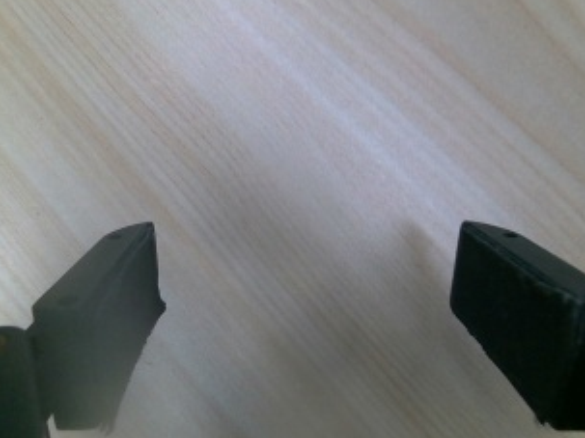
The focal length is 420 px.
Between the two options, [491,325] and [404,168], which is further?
[404,168]

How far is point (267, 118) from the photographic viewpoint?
12.6 cm

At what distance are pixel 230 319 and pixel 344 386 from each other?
39 millimetres

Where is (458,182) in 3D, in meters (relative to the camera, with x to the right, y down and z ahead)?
(0.048, -0.011, 0.125)

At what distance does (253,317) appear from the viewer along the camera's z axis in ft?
0.415

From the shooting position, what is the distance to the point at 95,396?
6.6cm

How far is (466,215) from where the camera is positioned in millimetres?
124

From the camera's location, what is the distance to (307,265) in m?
0.126

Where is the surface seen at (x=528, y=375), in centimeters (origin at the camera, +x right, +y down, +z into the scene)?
(4.1, 2.8, 7.6)

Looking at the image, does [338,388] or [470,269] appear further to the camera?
[338,388]

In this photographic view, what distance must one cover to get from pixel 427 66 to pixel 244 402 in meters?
0.114

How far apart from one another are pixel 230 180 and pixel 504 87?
84 mm

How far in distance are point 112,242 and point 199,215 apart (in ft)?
0.142

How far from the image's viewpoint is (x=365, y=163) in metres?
0.125

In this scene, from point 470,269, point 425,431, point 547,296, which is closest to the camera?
point 547,296

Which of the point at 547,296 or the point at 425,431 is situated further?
the point at 425,431

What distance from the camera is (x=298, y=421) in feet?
0.413

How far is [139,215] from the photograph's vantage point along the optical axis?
0.128 m

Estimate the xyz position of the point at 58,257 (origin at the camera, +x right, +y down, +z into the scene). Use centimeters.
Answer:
(-7.4, 1.2, 12.9)

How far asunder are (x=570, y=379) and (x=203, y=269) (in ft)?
0.304

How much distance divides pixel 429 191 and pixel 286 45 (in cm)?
6.1

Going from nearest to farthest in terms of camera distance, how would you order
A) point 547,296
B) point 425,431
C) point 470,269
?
point 547,296, point 470,269, point 425,431

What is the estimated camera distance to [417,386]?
12.5cm
